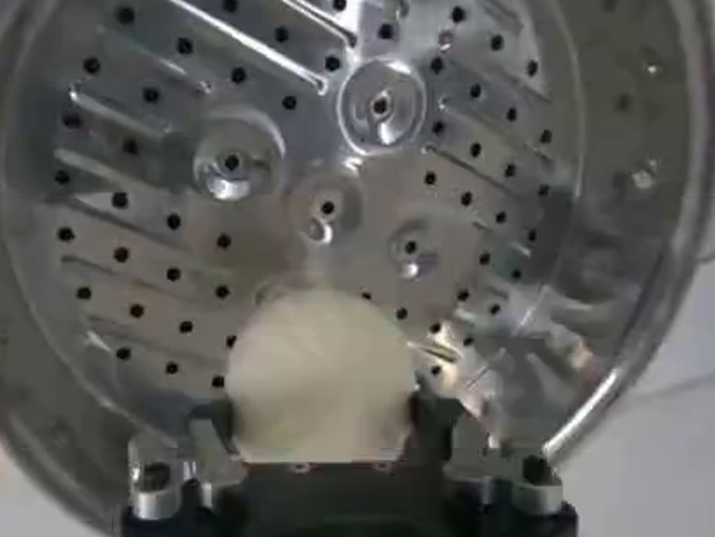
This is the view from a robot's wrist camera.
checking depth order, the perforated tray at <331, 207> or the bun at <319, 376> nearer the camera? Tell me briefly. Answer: The bun, by the look of it.
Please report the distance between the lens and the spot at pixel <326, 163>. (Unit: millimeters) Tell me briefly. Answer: Its depth is about 261mm.
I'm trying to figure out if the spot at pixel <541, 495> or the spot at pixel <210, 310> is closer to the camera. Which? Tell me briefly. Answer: That would be the spot at pixel <541, 495>.
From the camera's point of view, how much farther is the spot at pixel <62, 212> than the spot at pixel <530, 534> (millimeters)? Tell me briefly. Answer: 101mm, approximately.
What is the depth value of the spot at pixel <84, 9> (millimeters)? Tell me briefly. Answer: 199mm.
